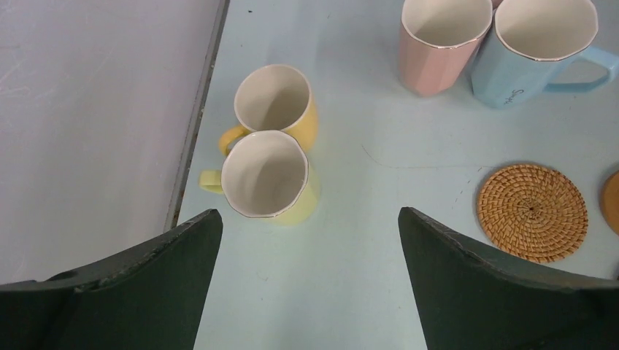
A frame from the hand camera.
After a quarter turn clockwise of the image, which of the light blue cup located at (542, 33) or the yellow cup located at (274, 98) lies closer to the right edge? the light blue cup
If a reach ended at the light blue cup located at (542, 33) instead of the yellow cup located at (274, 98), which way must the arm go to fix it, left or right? left
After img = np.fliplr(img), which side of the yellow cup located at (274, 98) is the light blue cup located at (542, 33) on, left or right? left
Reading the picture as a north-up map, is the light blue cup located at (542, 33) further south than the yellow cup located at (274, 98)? no
